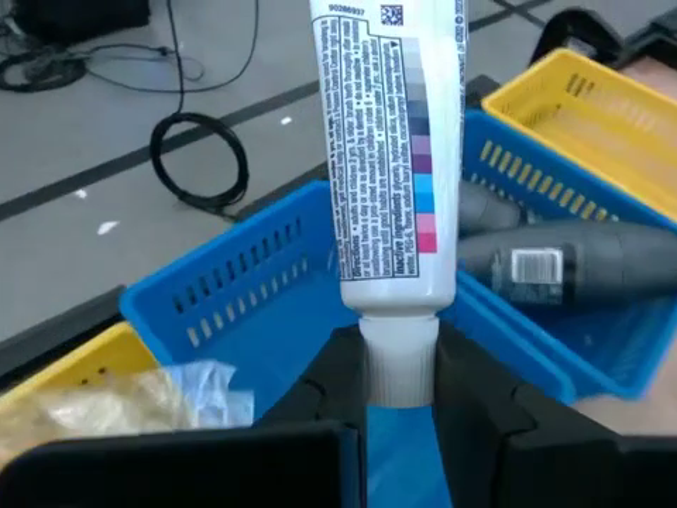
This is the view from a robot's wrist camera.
Query: Seen from the camera, which is farther off, the yellow bin near x=635, y=127 or the dark grey bottle near x=578, y=264?
Result: yellow bin
Query: Depth of the white tube near x=381, y=155 from the viewer? In inches, please. Just the number.
Result: 3.5
Query: what depth is the surface at x=229, y=157 at
In inches, please. Just the number.
Result: 59.9
